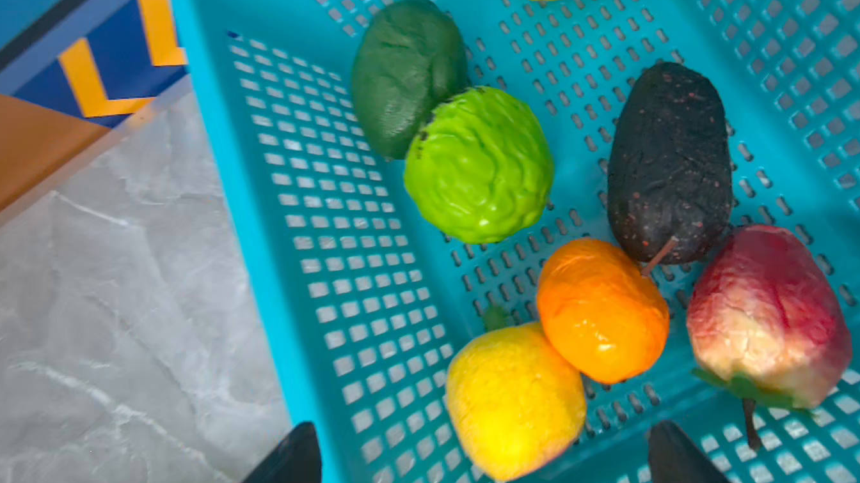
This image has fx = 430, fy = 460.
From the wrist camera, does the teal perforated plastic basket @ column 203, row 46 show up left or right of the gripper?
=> left
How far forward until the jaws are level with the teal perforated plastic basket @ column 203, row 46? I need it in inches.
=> 5.9
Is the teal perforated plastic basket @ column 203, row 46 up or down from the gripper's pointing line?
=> up
